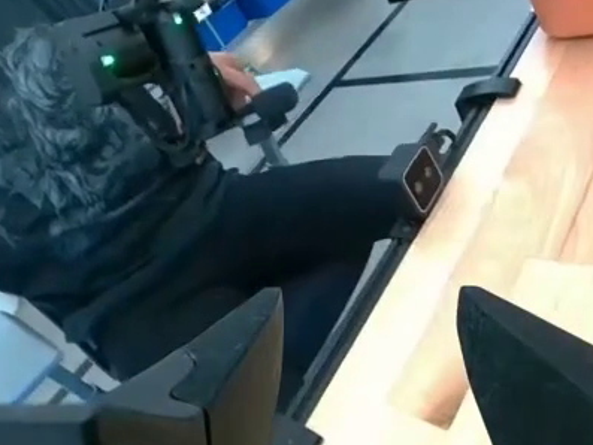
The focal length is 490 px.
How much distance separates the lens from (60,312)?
2.175 ft

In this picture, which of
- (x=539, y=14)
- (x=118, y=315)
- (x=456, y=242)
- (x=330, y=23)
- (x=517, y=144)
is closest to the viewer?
(x=456, y=242)

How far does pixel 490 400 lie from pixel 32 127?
575 mm

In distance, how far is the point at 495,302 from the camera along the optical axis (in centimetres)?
9.3

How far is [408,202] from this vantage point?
15.37 inches

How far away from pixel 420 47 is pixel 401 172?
2557mm

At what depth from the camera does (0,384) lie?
692 mm

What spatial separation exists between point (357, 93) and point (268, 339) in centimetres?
269.6

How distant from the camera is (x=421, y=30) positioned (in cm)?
282.1

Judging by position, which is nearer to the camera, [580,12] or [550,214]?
[550,214]

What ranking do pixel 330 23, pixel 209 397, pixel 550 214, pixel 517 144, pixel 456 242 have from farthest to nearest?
pixel 330 23 → pixel 517 144 → pixel 456 242 → pixel 550 214 → pixel 209 397

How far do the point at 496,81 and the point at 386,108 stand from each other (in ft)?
6.44

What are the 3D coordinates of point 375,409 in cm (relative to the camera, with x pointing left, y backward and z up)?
(-5.2, -31.2, -12.2)

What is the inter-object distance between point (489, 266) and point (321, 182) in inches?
16.56

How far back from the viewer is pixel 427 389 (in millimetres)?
302

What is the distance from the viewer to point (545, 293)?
0.30 meters

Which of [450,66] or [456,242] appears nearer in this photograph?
[456,242]

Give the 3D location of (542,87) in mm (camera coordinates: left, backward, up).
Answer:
(-236, -451, 130)

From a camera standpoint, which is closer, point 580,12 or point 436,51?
point 580,12

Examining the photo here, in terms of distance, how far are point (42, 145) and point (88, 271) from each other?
163 mm

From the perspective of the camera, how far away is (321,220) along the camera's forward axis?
719 millimetres

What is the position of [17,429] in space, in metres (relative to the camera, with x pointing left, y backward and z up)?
(0.021, -0.037, -0.015)

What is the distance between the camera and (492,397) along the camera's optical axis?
0.283ft
